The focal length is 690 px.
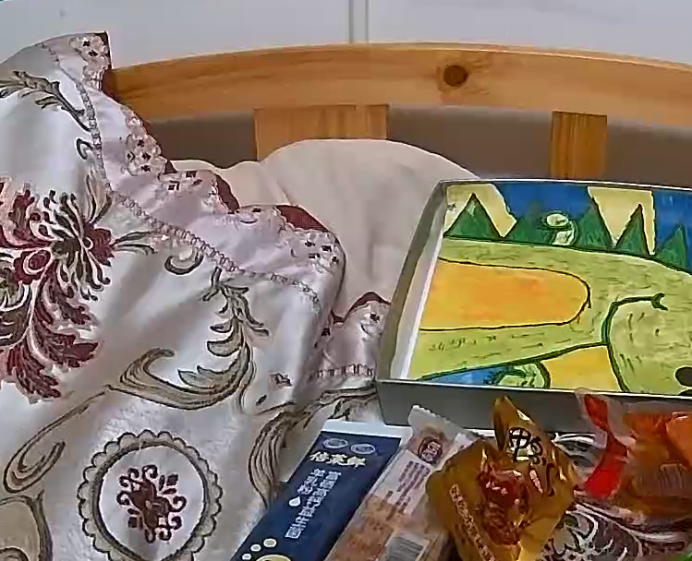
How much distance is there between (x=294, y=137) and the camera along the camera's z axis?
613 millimetres

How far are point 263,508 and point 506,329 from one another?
8.59 inches

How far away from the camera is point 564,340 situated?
430mm

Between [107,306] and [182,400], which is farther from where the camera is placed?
[107,306]

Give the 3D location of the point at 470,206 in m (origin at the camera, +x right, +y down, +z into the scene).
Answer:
(0.102, -0.064, 0.565)

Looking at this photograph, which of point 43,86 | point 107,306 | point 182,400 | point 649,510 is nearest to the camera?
point 649,510

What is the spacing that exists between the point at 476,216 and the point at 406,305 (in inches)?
5.46

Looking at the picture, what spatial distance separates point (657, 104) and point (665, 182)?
0.074 meters

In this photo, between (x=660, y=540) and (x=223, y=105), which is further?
(x=223, y=105)

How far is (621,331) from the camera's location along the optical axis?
0.429 m

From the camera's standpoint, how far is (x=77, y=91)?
0.516m

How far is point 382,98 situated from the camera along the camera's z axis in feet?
1.925

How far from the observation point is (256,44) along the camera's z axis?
0.658 m

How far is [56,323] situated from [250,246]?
0.146 meters

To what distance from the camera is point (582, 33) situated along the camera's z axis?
0.593 metres

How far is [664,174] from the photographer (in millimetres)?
564

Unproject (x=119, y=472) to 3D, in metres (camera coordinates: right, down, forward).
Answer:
(-0.102, 0.081, 0.285)

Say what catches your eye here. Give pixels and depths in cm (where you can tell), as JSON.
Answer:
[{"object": "patterned satin bedspread", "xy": [0, 358], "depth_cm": 36.0}, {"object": "clear-wrapped cake bar", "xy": [379, 552]}, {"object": "wooden headboard", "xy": [462, 81], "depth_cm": 56.8}, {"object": "gold packet", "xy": [499, 496], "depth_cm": 27.9}, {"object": "dark blue packet", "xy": [305, 533], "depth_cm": 27.6}, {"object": "shallow tray", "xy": [388, 340], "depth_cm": 41.9}]
